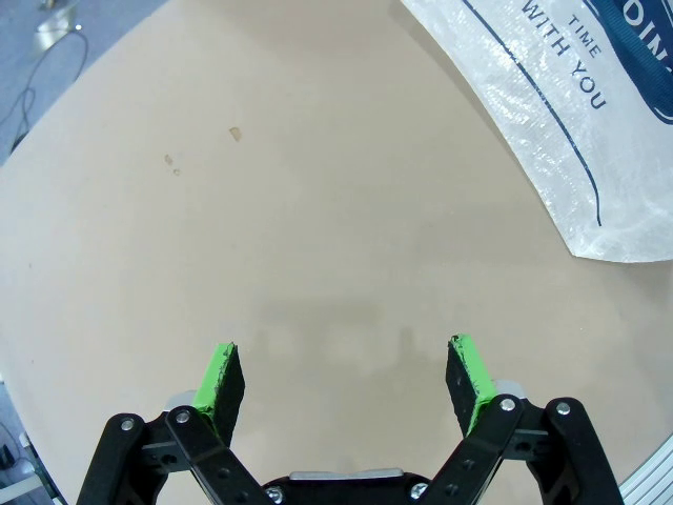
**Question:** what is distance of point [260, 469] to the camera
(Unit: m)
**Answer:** 0.247

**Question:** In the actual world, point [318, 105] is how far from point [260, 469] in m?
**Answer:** 0.269

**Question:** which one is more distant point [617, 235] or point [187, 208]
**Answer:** point [187, 208]

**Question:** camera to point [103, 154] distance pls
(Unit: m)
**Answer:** 0.286

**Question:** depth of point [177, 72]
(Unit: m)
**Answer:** 0.281

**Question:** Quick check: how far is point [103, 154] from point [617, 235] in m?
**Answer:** 0.411

